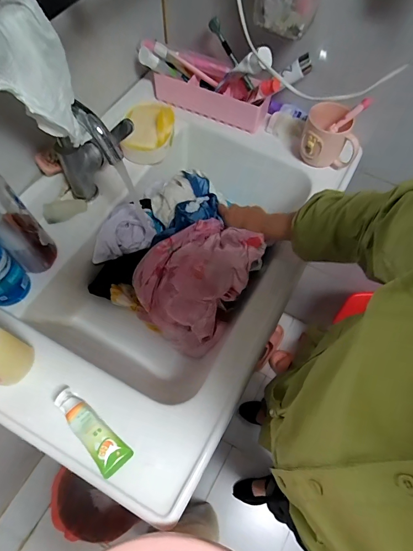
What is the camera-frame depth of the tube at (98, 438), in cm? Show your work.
Edges: (54, 398), (121, 467)
Physical size across the view ~ 13.1 cm
Size in pixels = sqrt((121 - 54)**2 + (467 - 398)**2) = 96 px
Focal length ~ 330 px
Distance from the camera = focal length * physical size / size in pixels = 330 * 13.1 / 96 = 45.0 cm
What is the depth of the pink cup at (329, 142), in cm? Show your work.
Edges: (328, 101), (328, 167)
Physical size across the view ~ 12.8 cm
Size in pixels = 167 - 101 = 66 px
Distance from the camera = focal length * physical size / size in pixels = 330 * 12.8 / 66 = 64.0 cm
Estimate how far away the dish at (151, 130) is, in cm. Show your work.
Edges: (147, 102), (147, 165)
Physical size across the view ~ 12.8 cm
Size in pixels = 165 - 102 = 63 px
Distance from the camera = focal length * physical size / size in pixels = 330 * 12.8 / 63 = 67.0 cm
